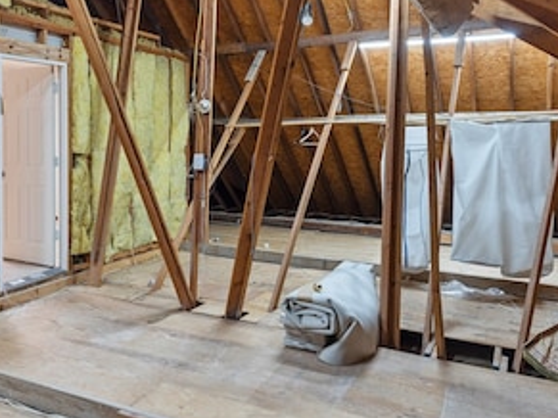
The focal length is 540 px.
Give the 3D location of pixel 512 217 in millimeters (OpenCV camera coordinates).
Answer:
(1958, 28, 5209)

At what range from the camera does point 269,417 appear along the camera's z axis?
9.38ft

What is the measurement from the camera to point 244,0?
6.61 m

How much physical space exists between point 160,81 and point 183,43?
4.08 ft

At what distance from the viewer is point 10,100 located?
5027 mm

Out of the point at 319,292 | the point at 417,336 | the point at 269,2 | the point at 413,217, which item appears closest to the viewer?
the point at 319,292

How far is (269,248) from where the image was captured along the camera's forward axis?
6.93 m

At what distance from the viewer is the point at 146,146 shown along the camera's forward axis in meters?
6.14

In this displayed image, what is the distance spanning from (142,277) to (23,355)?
82.1 inches

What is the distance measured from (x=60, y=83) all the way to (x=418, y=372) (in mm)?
3723

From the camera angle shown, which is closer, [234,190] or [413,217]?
[413,217]

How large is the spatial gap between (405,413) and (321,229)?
5465 millimetres

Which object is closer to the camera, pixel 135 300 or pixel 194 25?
pixel 135 300

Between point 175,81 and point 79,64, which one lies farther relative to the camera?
point 175,81

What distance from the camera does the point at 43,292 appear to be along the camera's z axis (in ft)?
15.0

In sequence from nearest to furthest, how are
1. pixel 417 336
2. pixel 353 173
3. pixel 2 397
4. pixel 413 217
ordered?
pixel 2 397, pixel 417 336, pixel 413 217, pixel 353 173

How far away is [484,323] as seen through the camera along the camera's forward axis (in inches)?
185

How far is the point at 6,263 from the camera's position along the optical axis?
17.1 ft

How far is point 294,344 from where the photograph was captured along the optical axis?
12.0 ft

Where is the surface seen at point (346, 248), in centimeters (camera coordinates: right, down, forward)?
(76, 44, 710)

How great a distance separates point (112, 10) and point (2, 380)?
15.4 ft

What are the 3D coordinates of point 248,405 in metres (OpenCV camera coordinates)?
(-0.19, 0.99, 2.95)

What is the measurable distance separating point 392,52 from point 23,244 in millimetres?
3932
